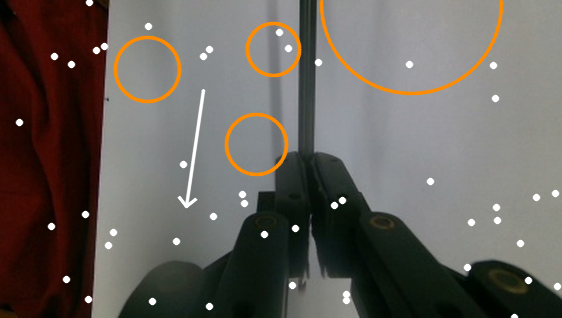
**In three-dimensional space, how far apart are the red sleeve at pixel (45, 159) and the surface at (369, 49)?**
22.5 centimeters

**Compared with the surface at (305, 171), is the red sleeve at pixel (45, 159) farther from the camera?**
Yep

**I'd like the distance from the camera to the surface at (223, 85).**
16.1 centimeters

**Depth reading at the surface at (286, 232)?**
6.6 centimeters

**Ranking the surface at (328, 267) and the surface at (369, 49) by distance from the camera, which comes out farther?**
The surface at (369, 49)

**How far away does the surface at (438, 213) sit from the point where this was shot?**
15.0 centimeters

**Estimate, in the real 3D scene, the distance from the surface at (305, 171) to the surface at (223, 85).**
8.8 centimeters

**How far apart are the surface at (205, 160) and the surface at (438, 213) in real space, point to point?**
12.7 centimeters

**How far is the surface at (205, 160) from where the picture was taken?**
16.0 centimeters

